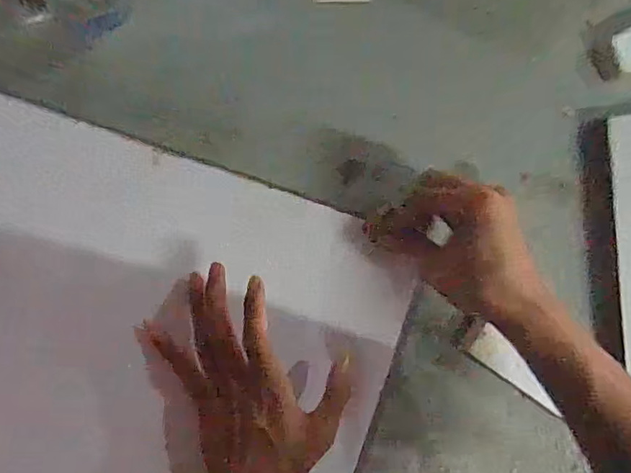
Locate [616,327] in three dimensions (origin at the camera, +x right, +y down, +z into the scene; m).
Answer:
(0.269, 0.083, 0.446)

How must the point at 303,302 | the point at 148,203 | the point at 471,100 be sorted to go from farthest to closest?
the point at 471,100 → the point at 303,302 → the point at 148,203

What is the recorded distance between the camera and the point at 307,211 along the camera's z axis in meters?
0.39

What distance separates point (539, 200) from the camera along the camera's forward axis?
0.44 m

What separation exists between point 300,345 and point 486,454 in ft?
0.70

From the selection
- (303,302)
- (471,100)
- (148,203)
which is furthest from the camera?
(471,100)

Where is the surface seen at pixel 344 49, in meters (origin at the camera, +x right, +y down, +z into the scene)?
(0.023, -0.151, 0.420)

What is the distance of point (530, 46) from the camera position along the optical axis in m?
0.43

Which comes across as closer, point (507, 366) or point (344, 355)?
point (344, 355)

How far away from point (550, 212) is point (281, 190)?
0.780 feet

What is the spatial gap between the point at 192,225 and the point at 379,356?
0.18 meters

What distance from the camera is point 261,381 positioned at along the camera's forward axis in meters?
0.33

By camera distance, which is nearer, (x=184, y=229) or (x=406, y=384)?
(x=184, y=229)

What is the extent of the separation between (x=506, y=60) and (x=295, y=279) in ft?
0.84

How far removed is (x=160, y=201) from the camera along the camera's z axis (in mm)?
360

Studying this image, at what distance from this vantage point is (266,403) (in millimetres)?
333

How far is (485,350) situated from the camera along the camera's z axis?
42.4cm

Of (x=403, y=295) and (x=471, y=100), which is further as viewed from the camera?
(x=471, y=100)

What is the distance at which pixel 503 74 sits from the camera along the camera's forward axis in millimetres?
435

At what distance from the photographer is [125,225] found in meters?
0.35

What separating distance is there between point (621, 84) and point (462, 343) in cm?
26.0

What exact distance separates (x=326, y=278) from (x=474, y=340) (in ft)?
0.47

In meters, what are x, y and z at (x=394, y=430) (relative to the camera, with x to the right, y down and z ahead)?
(0.069, 0.171, 0.420)
